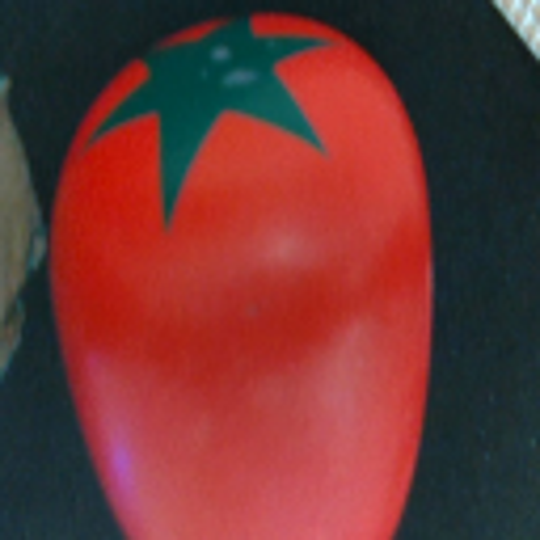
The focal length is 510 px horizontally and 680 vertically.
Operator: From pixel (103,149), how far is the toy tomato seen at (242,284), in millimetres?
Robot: 21 mm
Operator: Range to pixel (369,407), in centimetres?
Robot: 6.2 cm
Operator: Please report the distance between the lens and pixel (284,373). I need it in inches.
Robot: 2.3 in
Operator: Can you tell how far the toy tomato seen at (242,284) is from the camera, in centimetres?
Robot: 5.7 cm
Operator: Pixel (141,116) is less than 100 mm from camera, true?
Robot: yes
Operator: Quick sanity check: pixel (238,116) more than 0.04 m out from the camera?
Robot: yes
